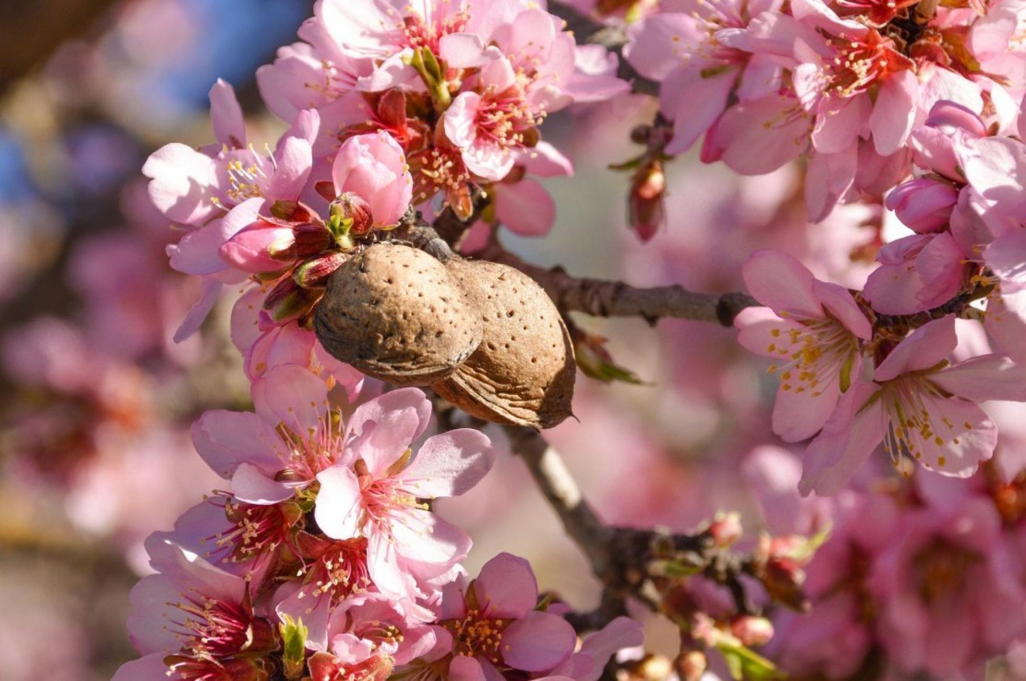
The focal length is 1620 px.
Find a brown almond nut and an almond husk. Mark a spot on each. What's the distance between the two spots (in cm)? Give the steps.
Brown almond nut: pixel (398, 317), depth ≈ 27.5 cm
Almond husk: pixel (512, 352), depth ≈ 29.3 cm
Difference across the image ≈ 2.0 cm
Depth difference = 29.3 - 27.5 = 1.8 cm
Straight-line distance = √(difference across the image² + depth difference²) = √(2.0² + 1.8²) = 2.7 cm
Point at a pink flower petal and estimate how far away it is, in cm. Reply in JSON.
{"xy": [842, 442], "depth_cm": 30.6}
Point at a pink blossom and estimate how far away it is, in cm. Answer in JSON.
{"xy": [399, 489], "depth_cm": 30.5}
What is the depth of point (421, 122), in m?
0.32
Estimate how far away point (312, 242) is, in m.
0.29
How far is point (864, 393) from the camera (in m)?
0.31
